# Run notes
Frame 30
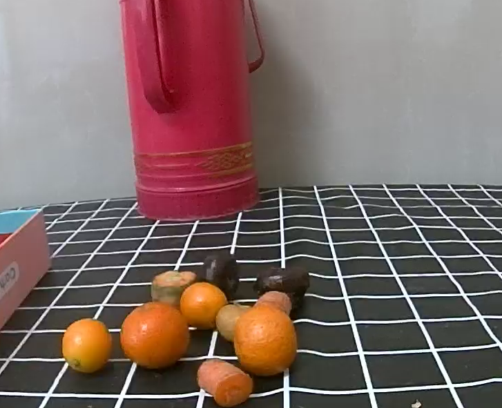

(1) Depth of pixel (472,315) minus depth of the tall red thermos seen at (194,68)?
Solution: -7.8 inches
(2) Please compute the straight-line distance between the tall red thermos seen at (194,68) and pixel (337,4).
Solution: 9.6 inches
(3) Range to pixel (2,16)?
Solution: 25.9 inches
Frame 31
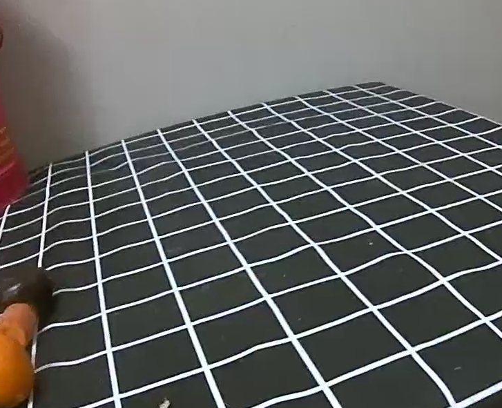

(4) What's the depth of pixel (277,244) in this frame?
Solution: 13.3 inches
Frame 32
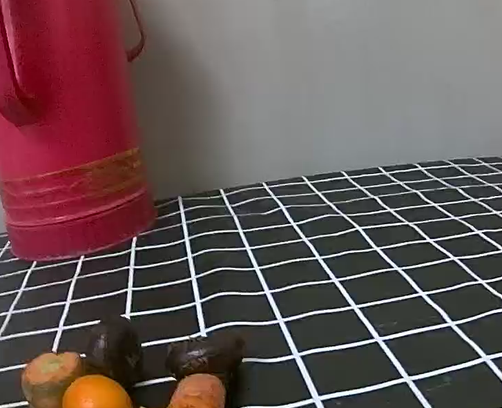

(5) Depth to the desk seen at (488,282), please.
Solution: 12.3 inches
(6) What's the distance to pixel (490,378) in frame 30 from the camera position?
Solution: 10.2 inches
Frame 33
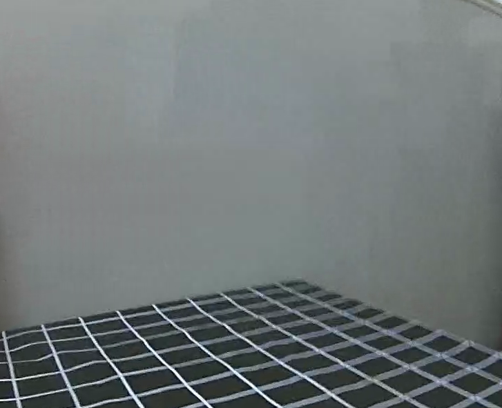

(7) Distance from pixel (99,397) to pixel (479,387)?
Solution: 12.4 inches
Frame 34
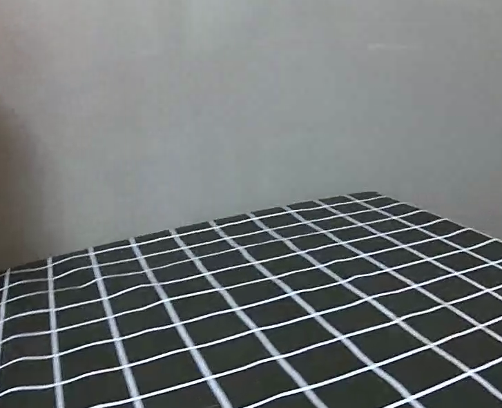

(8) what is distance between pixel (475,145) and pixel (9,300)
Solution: 26.6 inches
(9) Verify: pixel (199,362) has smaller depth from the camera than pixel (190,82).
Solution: Yes
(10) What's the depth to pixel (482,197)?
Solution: 30.5 inches
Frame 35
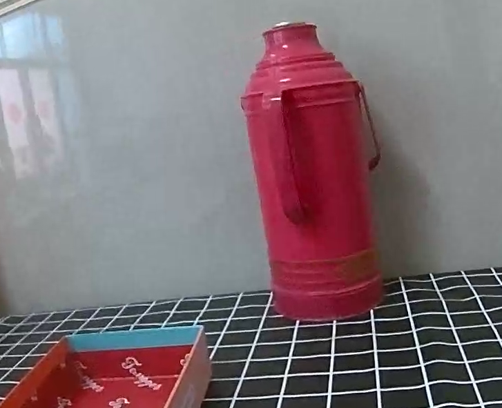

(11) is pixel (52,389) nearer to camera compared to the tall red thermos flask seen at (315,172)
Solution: Yes
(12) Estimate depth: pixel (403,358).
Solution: 19.3 inches
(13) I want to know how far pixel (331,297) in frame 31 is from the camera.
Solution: 10.9 inches
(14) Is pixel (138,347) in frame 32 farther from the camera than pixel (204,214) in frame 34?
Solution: No
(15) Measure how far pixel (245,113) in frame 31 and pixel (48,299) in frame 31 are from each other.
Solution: 16.1 inches
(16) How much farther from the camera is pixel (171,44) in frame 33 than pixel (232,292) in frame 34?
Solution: 8.8 inches
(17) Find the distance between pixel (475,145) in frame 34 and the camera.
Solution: 29.6 inches
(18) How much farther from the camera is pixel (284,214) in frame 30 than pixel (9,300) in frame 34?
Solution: 5.6 inches
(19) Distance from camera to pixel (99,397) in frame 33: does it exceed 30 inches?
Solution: No
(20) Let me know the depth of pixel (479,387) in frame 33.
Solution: 15.1 inches
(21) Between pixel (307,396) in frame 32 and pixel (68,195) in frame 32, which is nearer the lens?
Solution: Pixel (307,396) in frame 32
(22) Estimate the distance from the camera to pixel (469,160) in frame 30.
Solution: 27.0 inches
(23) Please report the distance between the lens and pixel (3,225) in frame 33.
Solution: 21.1 inches
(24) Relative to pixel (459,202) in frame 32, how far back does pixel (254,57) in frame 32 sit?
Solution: 3.7 inches
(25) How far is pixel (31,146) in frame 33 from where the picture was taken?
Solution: 21.7 inches
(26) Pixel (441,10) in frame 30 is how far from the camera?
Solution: 25.3 inches
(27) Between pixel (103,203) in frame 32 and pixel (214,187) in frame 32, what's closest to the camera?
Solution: Pixel (103,203) in frame 32
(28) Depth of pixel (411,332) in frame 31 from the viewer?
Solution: 9.4 inches
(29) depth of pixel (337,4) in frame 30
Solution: 25.5 inches
